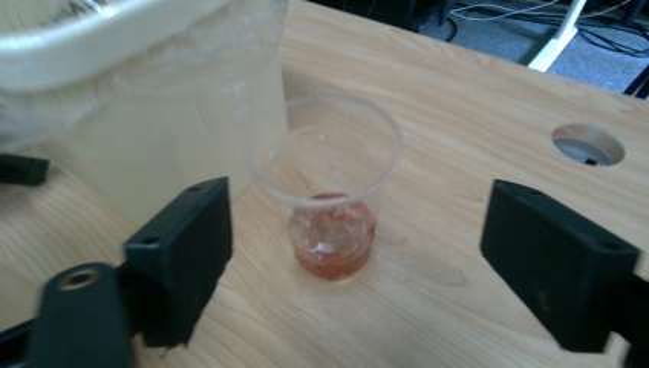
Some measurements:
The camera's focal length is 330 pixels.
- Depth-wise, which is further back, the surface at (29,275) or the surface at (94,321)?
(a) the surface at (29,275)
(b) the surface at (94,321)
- a
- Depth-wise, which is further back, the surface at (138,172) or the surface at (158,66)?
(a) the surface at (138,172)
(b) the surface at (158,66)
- a
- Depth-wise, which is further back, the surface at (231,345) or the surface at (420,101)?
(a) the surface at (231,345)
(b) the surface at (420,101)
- b
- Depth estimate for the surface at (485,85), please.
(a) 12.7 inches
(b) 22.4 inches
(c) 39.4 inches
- a
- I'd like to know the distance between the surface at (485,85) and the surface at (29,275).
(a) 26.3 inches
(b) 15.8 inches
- b
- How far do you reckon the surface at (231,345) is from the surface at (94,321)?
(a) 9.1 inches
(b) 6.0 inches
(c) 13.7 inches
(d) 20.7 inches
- b
